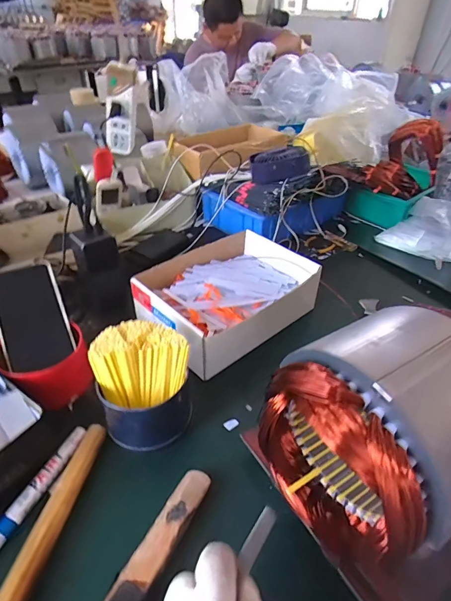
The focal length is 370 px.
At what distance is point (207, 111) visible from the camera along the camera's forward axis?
1315 mm

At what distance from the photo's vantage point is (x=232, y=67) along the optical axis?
2117mm

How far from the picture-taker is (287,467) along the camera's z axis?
0.313 meters

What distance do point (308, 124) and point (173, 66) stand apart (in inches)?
20.38

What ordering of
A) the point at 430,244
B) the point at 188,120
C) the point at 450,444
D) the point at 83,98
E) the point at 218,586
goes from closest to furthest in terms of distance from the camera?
1. the point at 218,586
2. the point at 450,444
3. the point at 430,244
4. the point at 188,120
5. the point at 83,98

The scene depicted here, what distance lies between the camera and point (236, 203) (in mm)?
750

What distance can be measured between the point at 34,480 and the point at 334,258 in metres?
0.626

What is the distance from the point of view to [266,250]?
0.637m

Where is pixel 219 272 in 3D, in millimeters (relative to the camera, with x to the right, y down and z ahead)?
(-10, -44, 594)

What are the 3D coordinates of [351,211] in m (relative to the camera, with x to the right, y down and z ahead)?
(0.296, -0.208, 0.868)

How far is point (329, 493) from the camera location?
1.006 ft

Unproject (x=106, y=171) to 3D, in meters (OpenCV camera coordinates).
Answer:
(-0.235, -0.256, 0.733)

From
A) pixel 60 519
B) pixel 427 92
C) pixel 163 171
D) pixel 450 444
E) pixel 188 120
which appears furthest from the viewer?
pixel 427 92

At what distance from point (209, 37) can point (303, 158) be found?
1858 mm

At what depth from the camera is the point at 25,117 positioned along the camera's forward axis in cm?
102.0

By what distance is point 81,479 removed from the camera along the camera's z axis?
0.369m

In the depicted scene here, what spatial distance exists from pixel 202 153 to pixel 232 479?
26.62 inches

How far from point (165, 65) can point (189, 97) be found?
0.121 metres

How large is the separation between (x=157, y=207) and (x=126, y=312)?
301 millimetres

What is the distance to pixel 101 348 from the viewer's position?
394 millimetres

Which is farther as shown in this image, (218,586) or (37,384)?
(37,384)

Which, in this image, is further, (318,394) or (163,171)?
(163,171)

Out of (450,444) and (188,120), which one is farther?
(188,120)
